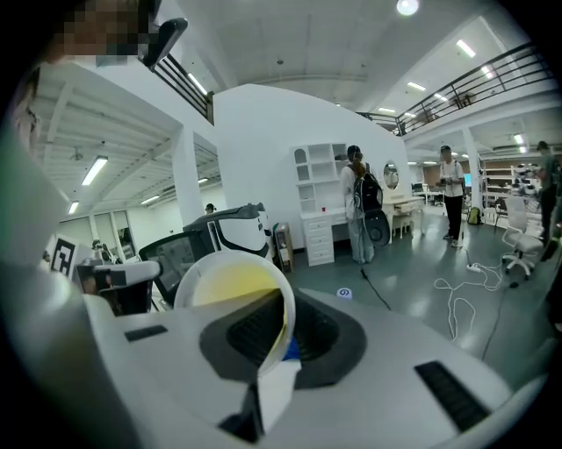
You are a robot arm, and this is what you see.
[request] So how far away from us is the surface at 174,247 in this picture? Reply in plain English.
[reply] The surface at 174,247 sits about 0.77m away.
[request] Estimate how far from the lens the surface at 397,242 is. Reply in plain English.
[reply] I'd say 1.98m.
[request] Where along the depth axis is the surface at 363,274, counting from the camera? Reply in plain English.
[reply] The camera is 1.45m from the surface at 363,274.
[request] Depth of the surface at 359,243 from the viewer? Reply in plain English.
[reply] Its depth is about 1.67m.
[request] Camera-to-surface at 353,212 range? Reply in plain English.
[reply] Estimated at 1.57m.
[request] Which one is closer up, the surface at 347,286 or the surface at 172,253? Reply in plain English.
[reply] It's the surface at 172,253.
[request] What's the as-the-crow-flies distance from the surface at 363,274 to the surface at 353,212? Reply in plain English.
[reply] About 0.80m, straight-line.
